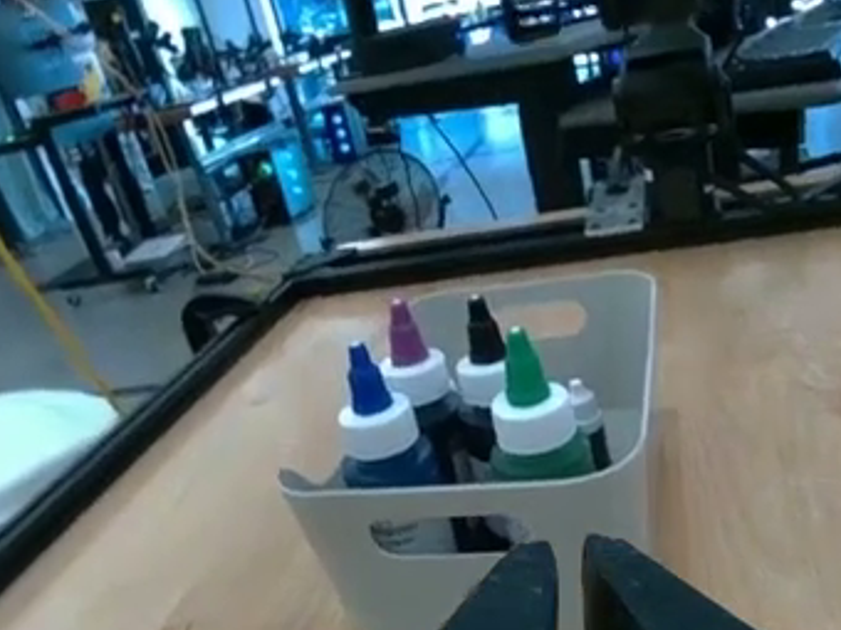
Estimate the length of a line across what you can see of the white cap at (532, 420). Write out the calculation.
True span ≈ 2.5 cm
Edge pixels: (496, 428), (572, 413)
Apparent span = √((572 − 496)² + (428 − 413)²) = 77 px
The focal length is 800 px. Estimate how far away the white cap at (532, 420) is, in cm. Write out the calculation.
Depth = focal length × true span / apparent span = 800 × 2.5 / 77 = 26.0 cm
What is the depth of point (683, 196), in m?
0.68
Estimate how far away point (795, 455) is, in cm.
38.7
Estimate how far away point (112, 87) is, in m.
3.95
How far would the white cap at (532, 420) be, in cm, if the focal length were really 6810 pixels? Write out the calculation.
Depth = focal length × true span / apparent span = 6810 × 2.5 / 77 = 221.1 cm
